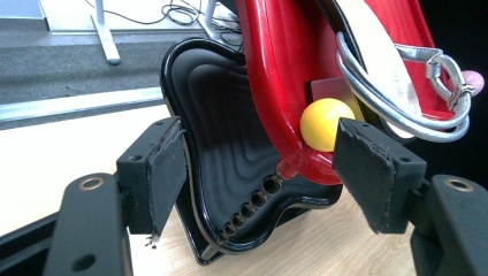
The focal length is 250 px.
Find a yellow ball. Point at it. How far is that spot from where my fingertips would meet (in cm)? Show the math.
Where the fingertips would meet: pixel (266, 142), depth ≈ 11.2 cm
Yellow ball: pixel (322, 113), depth ≈ 13.9 cm
Ahead = object depth - fingertip depth = 13.9 - 11.2 = 2.7 cm
Right of the fingertips ≈ 3.4 cm
Down from the fingertips ≈ -1.6 cm
Distance = √(ahead² + right² + down²) = √(2.7² + 3.4² + (-1.6)²) = 4.6 cm
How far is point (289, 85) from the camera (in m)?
0.173
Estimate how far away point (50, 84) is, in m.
1.189
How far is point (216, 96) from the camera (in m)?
0.364
